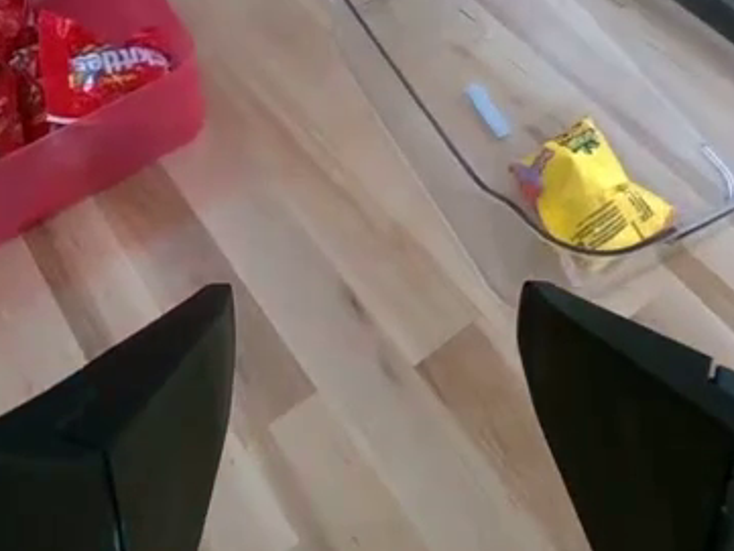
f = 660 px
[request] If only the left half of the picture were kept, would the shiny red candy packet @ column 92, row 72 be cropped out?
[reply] No
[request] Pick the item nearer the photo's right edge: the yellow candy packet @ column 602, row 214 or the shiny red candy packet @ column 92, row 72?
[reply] The yellow candy packet
